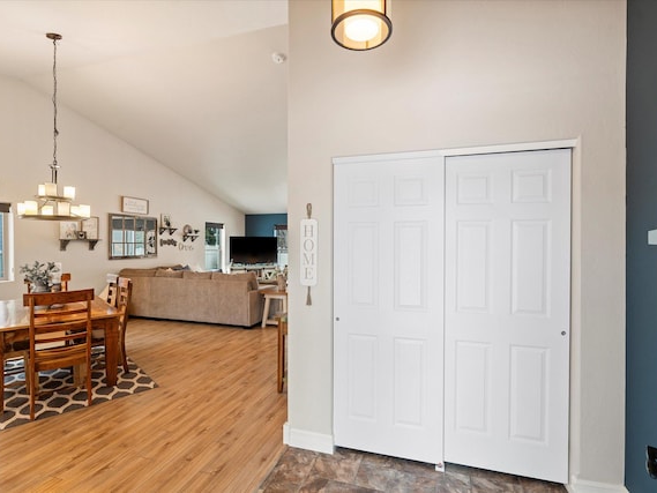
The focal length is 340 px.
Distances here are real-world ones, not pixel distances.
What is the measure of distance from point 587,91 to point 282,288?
15.1ft

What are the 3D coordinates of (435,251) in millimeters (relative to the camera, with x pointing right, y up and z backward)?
(668, -28, -2084)

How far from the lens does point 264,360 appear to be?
13.3 ft

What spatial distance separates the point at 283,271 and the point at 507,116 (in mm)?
6859

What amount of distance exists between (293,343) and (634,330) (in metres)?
1.96

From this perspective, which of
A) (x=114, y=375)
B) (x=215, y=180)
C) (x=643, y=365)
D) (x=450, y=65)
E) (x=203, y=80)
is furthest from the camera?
(x=215, y=180)

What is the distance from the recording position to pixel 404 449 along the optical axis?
7.11ft

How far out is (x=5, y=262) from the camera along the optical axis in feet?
16.5

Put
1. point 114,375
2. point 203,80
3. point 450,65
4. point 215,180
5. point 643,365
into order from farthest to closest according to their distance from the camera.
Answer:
point 215,180, point 203,80, point 114,375, point 450,65, point 643,365

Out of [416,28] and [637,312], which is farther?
[416,28]

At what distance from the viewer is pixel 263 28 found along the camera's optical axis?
3.64 metres

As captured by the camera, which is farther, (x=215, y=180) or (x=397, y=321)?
(x=215, y=180)

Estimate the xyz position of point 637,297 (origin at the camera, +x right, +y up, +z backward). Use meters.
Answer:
(1.57, -0.26, -1.67)

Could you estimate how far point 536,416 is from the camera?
1.94m

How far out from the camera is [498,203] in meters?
1.98

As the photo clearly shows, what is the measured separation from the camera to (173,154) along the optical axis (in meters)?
7.10

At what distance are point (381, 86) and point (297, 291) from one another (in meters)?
1.47

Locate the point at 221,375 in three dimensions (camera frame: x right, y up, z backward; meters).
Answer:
(-1.13, -1.36, -3.62)

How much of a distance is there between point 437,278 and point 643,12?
1.66 meters

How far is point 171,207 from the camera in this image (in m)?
7.88

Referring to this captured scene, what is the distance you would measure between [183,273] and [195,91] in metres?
2.94

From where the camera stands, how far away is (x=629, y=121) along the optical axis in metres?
1.74
